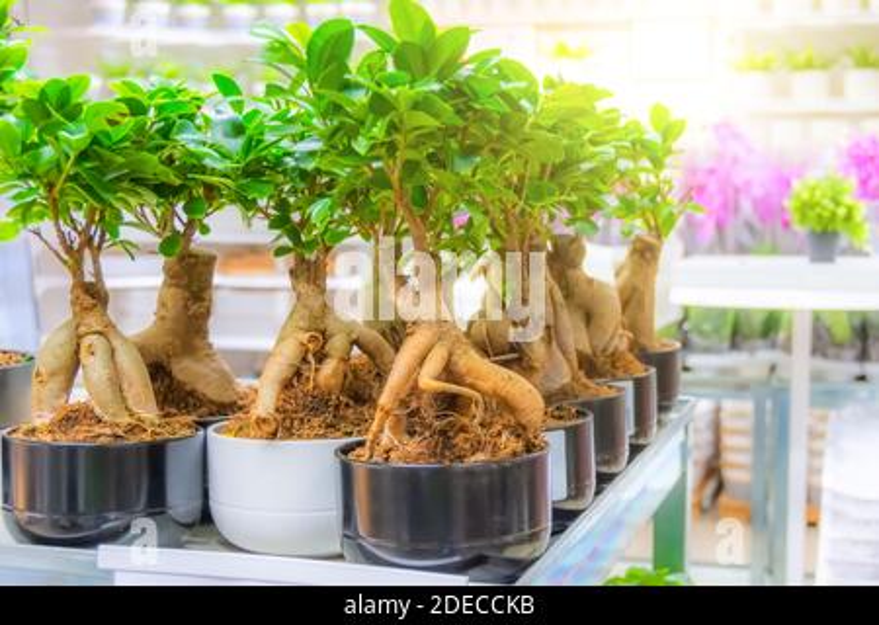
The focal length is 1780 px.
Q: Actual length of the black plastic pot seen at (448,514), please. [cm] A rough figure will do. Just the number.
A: 15
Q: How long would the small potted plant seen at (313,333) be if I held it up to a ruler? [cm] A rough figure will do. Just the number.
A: 41
